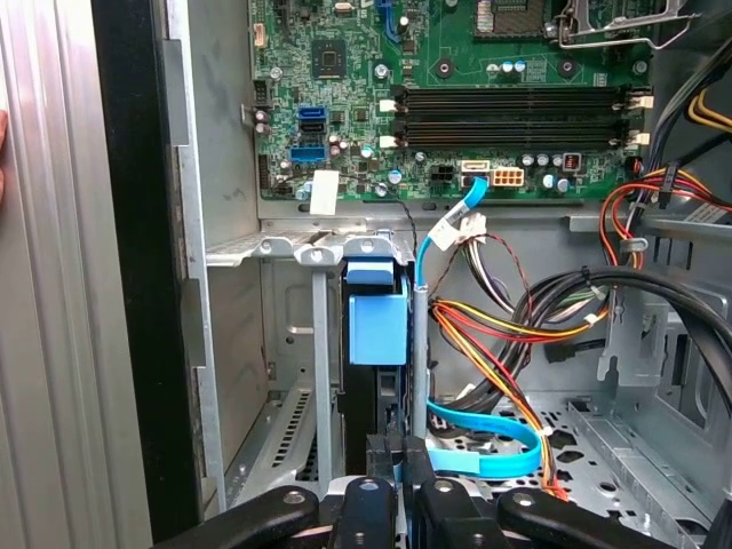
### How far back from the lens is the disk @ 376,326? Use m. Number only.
0.165

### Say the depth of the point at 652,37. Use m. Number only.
0.256

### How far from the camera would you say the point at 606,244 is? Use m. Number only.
0.278

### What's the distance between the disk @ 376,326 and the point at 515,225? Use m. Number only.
0.179

